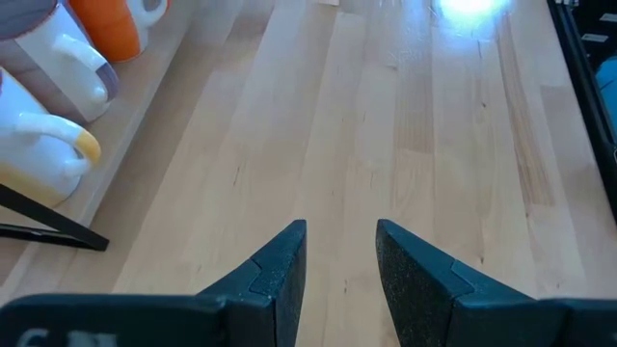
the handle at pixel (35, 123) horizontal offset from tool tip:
Left: 19.0 cm
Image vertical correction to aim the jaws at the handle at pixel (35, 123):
Up
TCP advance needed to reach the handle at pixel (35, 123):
10.3 cm
